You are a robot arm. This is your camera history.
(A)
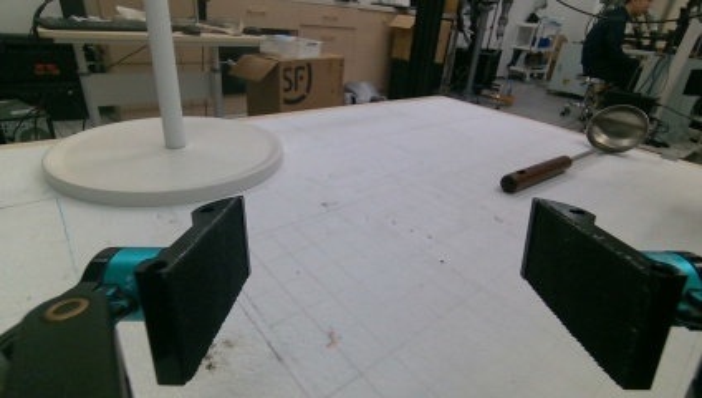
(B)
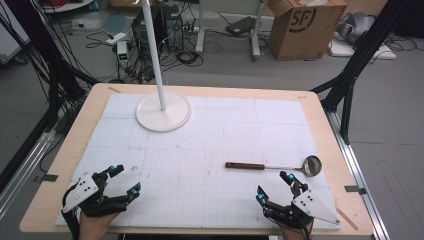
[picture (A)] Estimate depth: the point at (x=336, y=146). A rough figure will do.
around 43 cm
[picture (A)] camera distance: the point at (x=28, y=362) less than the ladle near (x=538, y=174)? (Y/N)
Y
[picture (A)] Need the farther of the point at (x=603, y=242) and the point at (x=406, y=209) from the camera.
the point at (x=406, y=209)
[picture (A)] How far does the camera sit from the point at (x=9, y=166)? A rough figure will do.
around 31 cm
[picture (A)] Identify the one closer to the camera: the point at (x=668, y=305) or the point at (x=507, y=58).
the point at (x=668, y=305)
